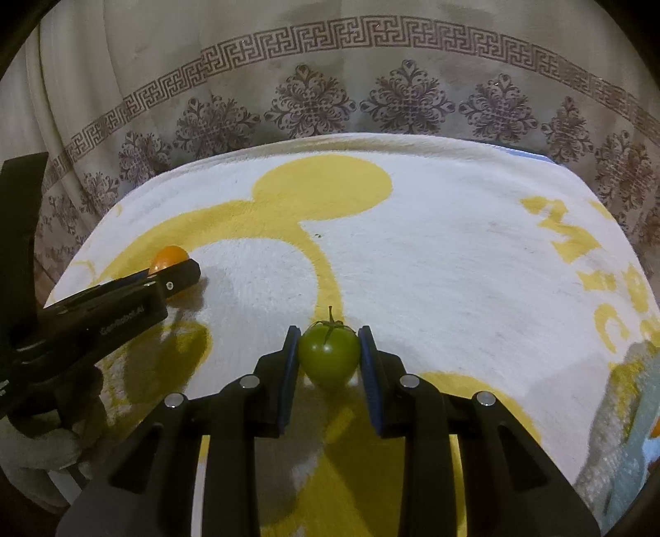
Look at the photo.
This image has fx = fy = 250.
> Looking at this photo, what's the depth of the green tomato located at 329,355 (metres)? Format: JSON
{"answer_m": 0.104}
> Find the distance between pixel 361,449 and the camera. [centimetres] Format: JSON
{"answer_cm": 10.3}
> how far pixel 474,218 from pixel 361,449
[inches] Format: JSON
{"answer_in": 7.4}
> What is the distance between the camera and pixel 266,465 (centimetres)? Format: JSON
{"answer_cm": 10.1}
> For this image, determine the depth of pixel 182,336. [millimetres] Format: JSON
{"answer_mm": 160}
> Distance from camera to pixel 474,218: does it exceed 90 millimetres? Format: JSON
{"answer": true}
